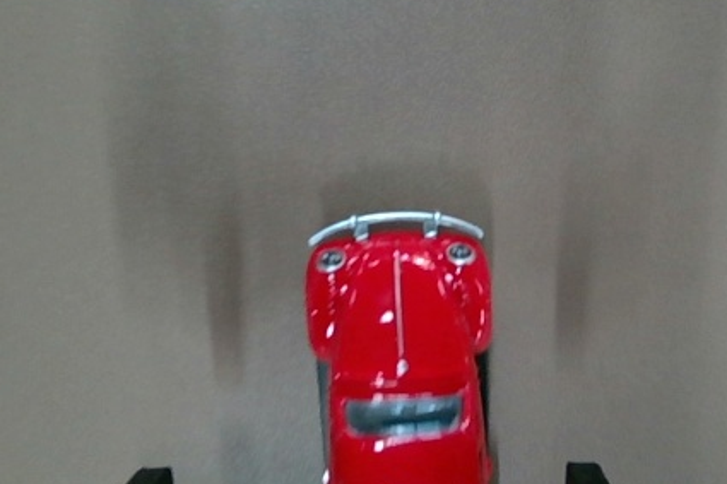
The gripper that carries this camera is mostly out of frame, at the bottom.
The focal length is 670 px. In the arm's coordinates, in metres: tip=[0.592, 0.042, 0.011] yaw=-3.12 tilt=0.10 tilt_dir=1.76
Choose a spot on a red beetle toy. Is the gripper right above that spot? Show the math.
Red beetle toy: at (404, 426)
Spot straight below the gripper: (374, 478)
Offset right in the image ≈ 0.007 m
Offset up in the image ≈ 0.021 m
Image right, in the arm's axes = (cos(yaw), sin(yaw)) = (cos(-3.12), sin(-3.12)) = (-1.000, -0.022)
Image up, in the arm's axes = (-sin(yaw), cos(yaw)) = (0.022, -1.000)
Move = offset right · image right + offset up · image up = 0.007 · (-1.000, -0.022) + 0.021 · (0.022, -1.000) = (-0.007, -0.021) m
Target = tip + move = (0.592, 0.042) + (-0.007, -0.021) = (0.585, 0.021) m
Distance to move = √((-0.007)² + (-0.021)²) = 0.022 m
Lined up (within 0.02 m)? 0.022 ≥ 0.02, so no
